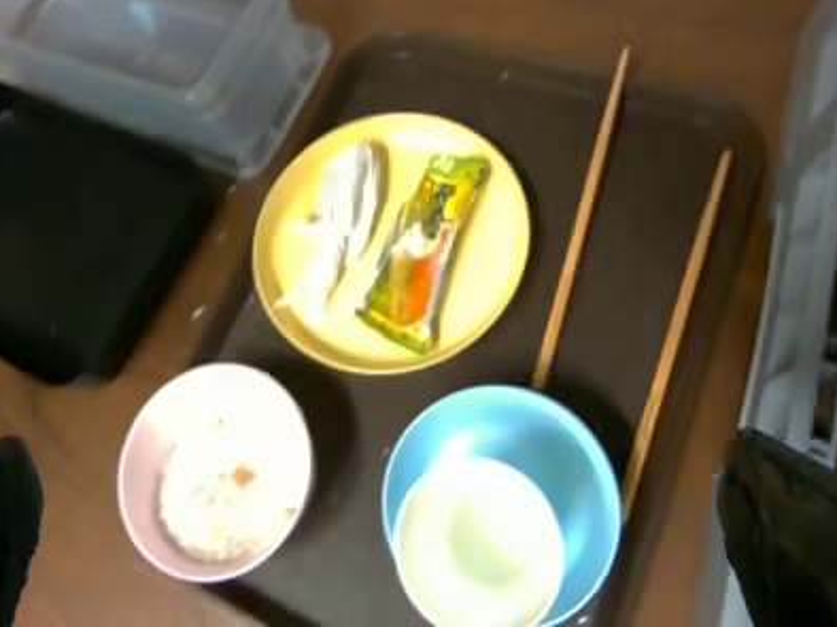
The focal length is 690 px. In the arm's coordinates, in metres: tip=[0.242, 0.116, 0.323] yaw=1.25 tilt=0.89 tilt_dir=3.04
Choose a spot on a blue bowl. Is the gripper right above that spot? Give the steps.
Blue bowl: at (502, 424)
Where the gripper would land: (503, 543)
Gap right in the image ~ 0.000 m
Gap up in the image ~ 0.060 m
Image right, in the arm's axes = (cos(yaw), sin(yaw)) = (cos(1.25), sin(1.25)) = (0.315, 0.949)
Image up, in the arm's axes = (-sin(yaw), cos(yaw)) = (-0.949, 0.315)
Move = gap right * image right + gap up * image up = 0.000 * (0.315, 0.949) + 0.060 * (-0.949, 0.315) = (-0.057, 0.019) m
Goal = tip + move = (0.242, 0.116) + (-0.057, 0.019) = (0.185, 0.135) m
Length of the move = sqrt((-0.057)**2 + 0.019**2) = 0.060 m
Lined up (within 0.02 m)? 0.060 >= 0.02, so no
